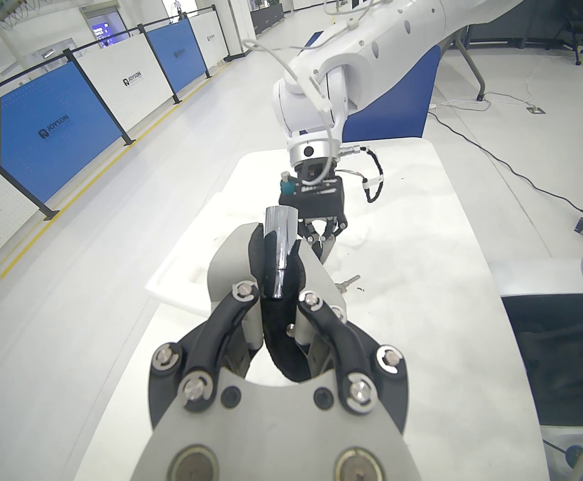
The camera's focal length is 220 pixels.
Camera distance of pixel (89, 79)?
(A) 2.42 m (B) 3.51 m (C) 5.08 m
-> A
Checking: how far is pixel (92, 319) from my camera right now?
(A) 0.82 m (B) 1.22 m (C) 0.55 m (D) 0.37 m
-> B
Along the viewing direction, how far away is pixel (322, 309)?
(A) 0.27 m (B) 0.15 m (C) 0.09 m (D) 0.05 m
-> C
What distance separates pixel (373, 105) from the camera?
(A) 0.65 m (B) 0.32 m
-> A
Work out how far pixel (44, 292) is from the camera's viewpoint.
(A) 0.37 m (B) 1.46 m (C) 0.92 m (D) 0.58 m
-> B
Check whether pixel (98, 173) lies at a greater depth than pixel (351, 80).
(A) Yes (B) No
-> A
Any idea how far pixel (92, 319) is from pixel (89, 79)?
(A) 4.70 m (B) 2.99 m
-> B
